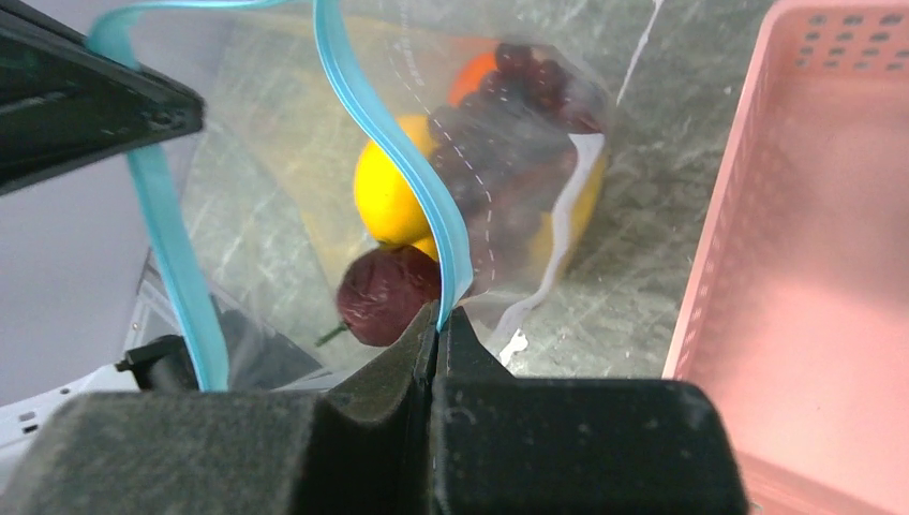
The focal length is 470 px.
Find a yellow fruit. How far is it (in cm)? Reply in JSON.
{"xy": [389, 208], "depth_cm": 25.3}
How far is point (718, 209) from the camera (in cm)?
24.6
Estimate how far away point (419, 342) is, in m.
0.105
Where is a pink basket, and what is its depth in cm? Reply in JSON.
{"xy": [790, 340], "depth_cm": 29.4}
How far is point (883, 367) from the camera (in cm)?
27.2
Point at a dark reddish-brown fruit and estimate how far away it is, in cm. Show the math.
Pixel: (392, 278)
Edges: (349, 327), (423, 252)
Span in pixels = sqrt((423 - 349)**2 + (327 - 252)**2) = 105 px
Actual span ~ 5.4 cm
Distance = focal length * actual span / span in pixels = 470 * 5.4 / 105 = 24.2 cm
